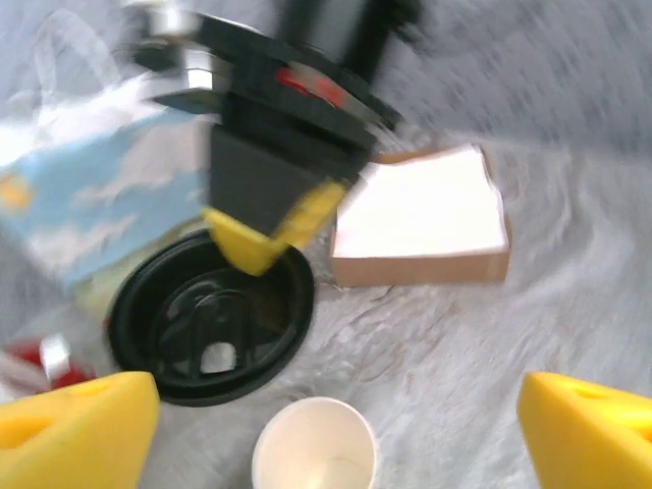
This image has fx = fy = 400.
Prompt: Does point (243, 460) or the lid at (212, 316) sit farther from the camera?
Response: Point (243, 460)

Prompt: Looking at this photo, what's the depth of point (614, 369) (cm)?
Response: 38.3 cm

Prompt: How far away from the viewer does the cup at (314, 448) sit (cm)?
Response: 33.1 cm

Prompt: Please determine whether point (406, 462) is closer to the camera than point (412, 313). Write 1 for yes and 0 for no.
Response: 1

Prompt: depth of point (509, 54)
Report lengths in cm.
Response: 64.7 cm

Prompt: what is distance of point (397, 399) to the camera
Report lengths in cm.
Response: 40.2 cm

